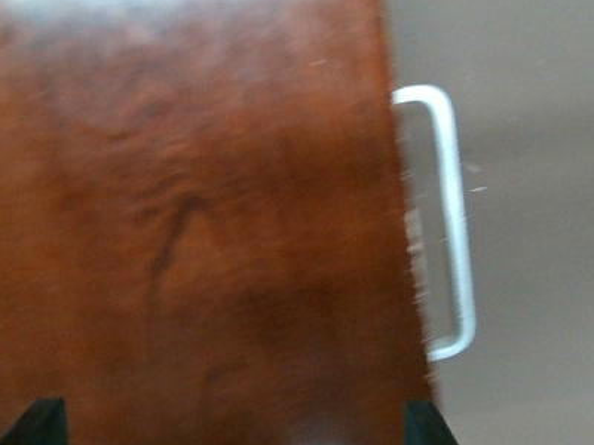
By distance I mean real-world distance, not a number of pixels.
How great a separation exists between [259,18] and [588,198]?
370 mm

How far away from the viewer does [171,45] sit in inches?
9.61

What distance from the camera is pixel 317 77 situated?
0.251 meters

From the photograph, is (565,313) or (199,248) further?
(565,313)

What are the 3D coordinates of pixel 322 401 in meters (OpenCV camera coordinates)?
(0.013, 0.093, 0.302)

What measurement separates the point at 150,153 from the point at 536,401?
463 millimetres

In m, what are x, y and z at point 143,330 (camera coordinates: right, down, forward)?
(-0.077, 0.054, 0.284)

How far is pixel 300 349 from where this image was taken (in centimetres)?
29.2

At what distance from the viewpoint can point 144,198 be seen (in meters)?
0.264

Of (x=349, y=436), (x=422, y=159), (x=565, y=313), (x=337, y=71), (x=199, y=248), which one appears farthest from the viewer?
(x=565, y=313)

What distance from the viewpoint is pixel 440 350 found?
532 mm

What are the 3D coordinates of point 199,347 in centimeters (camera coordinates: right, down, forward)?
(-4.9, 6.3, 28.9)

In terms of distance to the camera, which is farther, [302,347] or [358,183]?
[302,347]

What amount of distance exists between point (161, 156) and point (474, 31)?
301 millimetres

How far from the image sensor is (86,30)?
24.1cm

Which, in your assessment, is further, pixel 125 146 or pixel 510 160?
pixel 510 160

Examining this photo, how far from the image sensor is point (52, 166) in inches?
10.13

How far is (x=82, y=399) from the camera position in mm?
296

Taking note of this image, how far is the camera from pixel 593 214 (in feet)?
1.650

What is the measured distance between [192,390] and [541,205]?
1.129 feet

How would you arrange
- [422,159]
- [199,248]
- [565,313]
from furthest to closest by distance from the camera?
[565,313]
[422,159]
[199,248]

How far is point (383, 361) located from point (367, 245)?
0.209 feet

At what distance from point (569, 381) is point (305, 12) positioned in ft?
1.519
